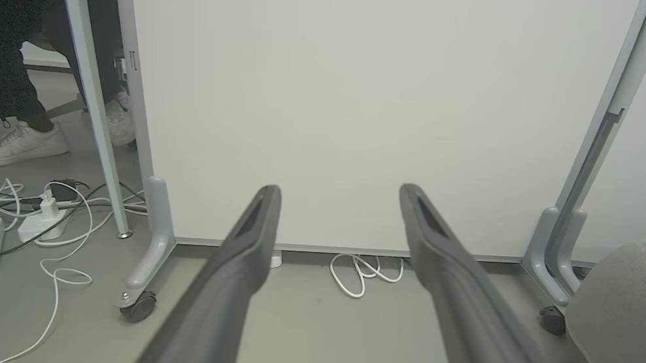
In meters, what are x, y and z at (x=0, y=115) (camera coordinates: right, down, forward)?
(-1.291, -0.266, 1.318)

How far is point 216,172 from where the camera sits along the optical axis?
73.9 cm

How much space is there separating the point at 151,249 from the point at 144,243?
0.181 metres

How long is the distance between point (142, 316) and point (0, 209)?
639mm

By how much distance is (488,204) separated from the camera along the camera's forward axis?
0.754 metres

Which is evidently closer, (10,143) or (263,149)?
(263,149)

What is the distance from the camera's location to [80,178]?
1.238m

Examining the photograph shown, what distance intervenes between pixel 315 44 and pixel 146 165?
0.458 metres

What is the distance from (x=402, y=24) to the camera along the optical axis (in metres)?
0.581

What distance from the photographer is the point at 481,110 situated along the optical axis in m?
0.648

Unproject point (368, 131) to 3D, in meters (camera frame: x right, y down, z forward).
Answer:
(0.099, -0.108, 0.680)

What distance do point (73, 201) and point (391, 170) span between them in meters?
0.987

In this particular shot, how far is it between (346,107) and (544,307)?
2.237 ft

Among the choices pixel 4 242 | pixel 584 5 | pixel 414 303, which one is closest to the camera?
pixel 584 5

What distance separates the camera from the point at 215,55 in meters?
0.624

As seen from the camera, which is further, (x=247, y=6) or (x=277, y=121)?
(x=277, y=121)

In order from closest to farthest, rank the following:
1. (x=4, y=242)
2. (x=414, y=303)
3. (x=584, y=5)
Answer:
(x=584, y=5)
(x=414, y=303)
(x=4, y=242)

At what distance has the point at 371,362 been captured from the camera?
0.636 metres

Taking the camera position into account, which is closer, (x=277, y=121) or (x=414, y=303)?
(x=277, y=121)

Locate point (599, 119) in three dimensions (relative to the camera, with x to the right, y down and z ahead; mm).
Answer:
(617, -138, 646)

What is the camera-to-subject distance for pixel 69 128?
5.320 ft

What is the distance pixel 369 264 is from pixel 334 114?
43.0 cm

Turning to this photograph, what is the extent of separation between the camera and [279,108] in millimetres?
665
